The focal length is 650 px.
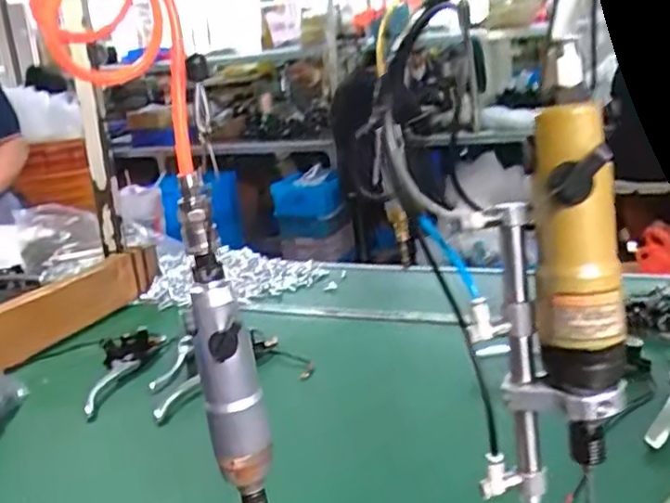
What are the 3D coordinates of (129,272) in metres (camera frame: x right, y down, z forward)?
(-0.382, 0.039, 1.216)

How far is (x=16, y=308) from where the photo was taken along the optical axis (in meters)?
0.958

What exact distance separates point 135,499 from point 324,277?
62.3cm

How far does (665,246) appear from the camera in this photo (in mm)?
1585

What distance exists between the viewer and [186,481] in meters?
0.770

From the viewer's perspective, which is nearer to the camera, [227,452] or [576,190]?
[576,190]

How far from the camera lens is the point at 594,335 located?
1.020 ft

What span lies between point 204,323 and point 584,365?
229 mm

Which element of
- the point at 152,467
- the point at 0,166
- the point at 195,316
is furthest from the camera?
the point at 0,166

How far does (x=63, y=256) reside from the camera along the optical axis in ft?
4.338

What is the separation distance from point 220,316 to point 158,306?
791 millimetres

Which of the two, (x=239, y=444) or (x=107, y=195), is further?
(x=107, y=195)

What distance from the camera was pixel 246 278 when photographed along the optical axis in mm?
1234

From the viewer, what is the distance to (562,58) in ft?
1.003

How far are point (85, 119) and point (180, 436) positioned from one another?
2.039 feet

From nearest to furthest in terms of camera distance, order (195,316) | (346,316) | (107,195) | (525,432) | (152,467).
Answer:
(525,432) < (195,316) < (152,467) < (346,316) < (107,195)

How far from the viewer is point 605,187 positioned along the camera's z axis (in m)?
0.303

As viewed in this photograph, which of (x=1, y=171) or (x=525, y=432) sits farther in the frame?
(x=1, y=171)

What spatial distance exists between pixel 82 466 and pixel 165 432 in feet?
0.320

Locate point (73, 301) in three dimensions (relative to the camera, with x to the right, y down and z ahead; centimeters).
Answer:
(-42.0, 8.0, 105.1)

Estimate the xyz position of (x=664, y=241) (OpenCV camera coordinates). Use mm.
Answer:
(799, -24, 1583)

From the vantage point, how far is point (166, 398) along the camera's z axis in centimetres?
79.5

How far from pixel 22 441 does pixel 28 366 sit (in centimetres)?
21.0
